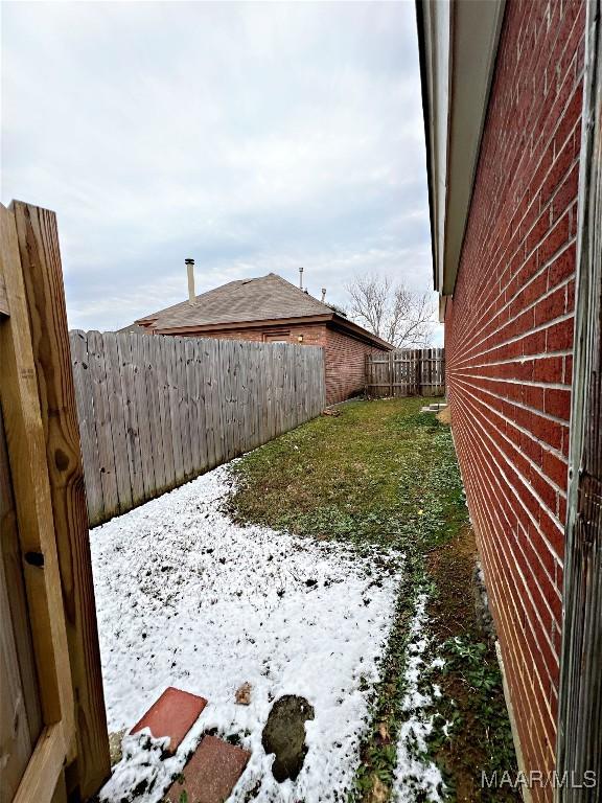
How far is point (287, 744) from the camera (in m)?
1.423
